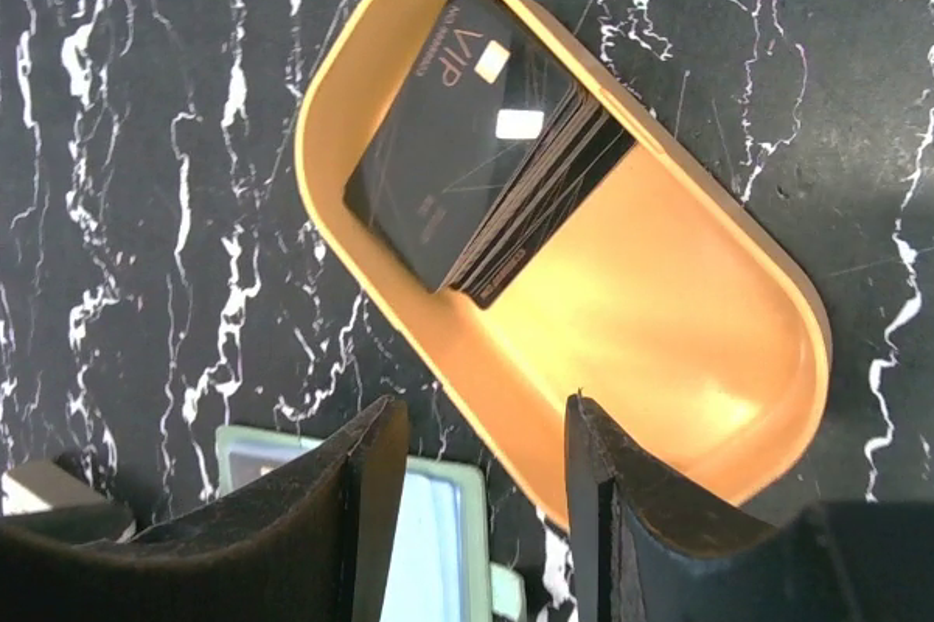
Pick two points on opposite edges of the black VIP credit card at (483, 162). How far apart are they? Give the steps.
Actual size ≈ 7.0 cm
Edge pixels: (401, 88), (555, 228)
Size in the image = √((555 − 401)² + (228 − 88)²) = 208 px
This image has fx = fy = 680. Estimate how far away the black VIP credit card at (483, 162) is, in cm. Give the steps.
Depth = focal length × actual size / size in the image = 680 × 7.0 / 208 = 22.9 cm
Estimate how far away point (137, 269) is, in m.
0.36
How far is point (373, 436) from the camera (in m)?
0.12
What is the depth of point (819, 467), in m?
0.21
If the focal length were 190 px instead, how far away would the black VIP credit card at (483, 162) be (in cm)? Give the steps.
Depth = focal length × actual size / size in the image = 190 × 7.0 / 208 = 6.4 cm
